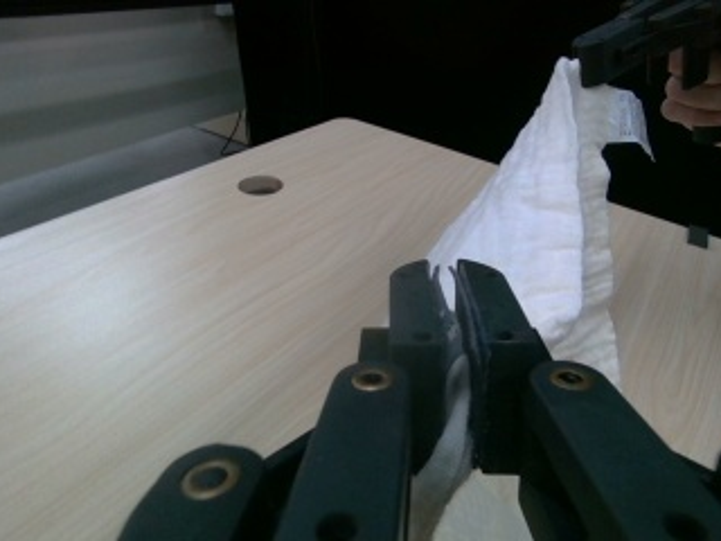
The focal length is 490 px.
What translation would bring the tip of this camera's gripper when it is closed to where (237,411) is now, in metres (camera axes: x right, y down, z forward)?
(-0.094, 0.080, 0.195)

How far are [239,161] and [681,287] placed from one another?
1.625ft

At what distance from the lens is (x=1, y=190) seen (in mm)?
1405

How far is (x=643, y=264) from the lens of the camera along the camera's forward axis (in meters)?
0.458

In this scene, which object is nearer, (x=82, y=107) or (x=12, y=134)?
(x=12, y=134)

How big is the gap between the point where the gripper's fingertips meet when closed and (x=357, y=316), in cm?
27.1

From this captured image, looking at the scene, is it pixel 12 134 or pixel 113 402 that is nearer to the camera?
pixel 113 402

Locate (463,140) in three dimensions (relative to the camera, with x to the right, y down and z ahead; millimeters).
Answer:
(226, -284, 1055)

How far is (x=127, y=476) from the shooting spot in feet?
0.883

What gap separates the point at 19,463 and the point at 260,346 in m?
0.146

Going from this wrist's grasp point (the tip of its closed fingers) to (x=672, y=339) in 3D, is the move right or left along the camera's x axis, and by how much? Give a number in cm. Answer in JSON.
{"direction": "right", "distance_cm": 23.2}

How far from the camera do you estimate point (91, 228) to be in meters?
0.461

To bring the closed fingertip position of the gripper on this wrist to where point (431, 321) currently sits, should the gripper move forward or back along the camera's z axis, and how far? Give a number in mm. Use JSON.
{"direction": "back", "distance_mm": 26}

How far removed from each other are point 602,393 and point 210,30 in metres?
1.717

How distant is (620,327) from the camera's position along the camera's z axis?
381mm

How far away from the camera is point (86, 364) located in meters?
0.332

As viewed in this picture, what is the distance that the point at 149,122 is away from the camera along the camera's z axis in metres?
1.495

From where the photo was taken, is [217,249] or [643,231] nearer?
[217,249]

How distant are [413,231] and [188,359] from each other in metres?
0.247

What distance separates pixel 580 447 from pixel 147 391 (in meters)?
0.311

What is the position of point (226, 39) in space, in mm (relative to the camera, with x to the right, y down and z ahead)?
(-425, -739, 1583)

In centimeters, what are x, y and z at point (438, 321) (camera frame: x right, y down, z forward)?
(1.4, 0.9, 8.6)

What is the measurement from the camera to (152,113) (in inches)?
58.50

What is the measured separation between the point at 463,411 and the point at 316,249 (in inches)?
14.77

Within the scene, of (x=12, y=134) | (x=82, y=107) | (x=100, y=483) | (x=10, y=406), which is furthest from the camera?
(x=82, y=107)

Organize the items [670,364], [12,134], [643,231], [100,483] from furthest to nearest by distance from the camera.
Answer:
1. [12,134]
2. [643,231]
3. [670,364]
4. [100,483]

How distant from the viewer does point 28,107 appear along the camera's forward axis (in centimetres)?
122.3
